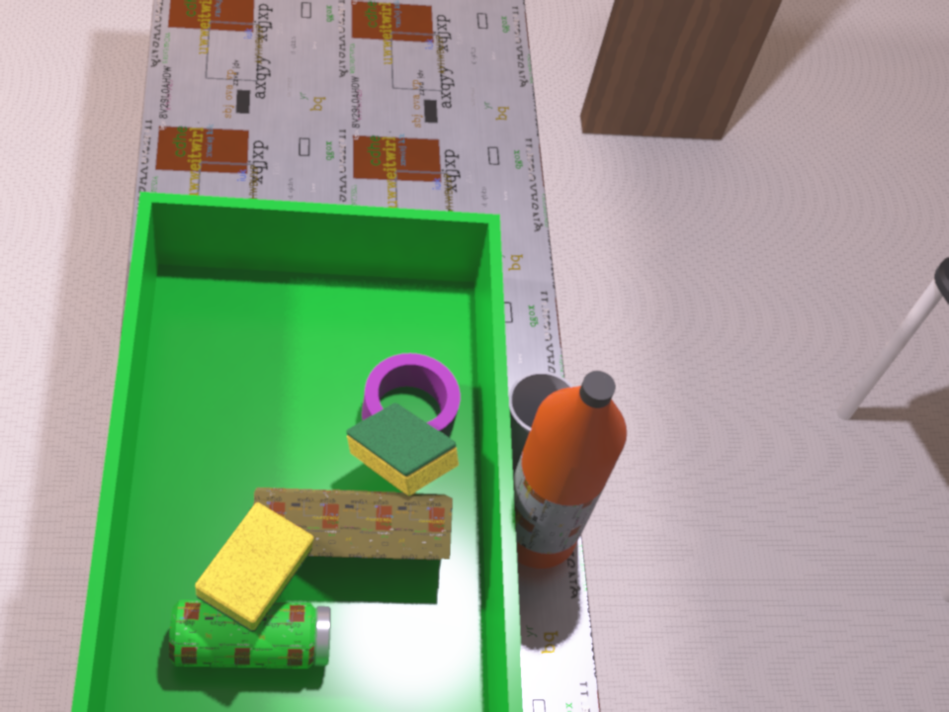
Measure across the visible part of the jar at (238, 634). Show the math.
Actual size ≈ 15.0 cm
Opposite edges: (170, 633), (329, 636)
Size in pixels = √((329 - 170)² + (636 - 633)²) = 159 px
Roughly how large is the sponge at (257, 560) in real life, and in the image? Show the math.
Actual size ≈ 10.6 cm
Opposite edges: (221, 612), (286, 520)
Size in pixels = √((286 - 221)² + (612 - 520)²) = 113 px
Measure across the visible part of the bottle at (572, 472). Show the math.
Actual size ≈ 8.4 cm
Opposite edges: (524, 449), (603, 487)
Size in pixels = √((603 - 524)² + (487 - 449)²) = 88 px
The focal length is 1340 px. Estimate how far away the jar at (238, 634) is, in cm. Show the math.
Depth = focal length · actual size / size in pixels = 1340 · 15.0 / 159 = 126.4 cm
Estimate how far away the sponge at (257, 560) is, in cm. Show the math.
Depth = focal length · actual size / size in pixels = 1340 · 10.6 / 113 = 125.7 cm
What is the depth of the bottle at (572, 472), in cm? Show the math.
Depth = focal length · actual size / size in pixels = 1340 · 8.4 / 88 = 127.9 cm
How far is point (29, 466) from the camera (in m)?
2.23
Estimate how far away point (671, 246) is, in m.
2.66
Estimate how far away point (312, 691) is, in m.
1.32
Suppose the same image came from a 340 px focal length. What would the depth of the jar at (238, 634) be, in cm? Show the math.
Depth = focal length · actual size / size in pixels = 340 · 15.0 / 159 = 32.1 cm
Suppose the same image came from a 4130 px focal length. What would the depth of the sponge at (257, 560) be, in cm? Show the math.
Depth = focal length · actual size / size in pixels = 4130 · 10.6 / 113 = 387.4 cm
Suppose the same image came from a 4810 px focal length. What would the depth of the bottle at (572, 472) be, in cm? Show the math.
Depth = focal length · actual size / size in pixels = 4810 · 8.4 / 88 = 459.1 cm
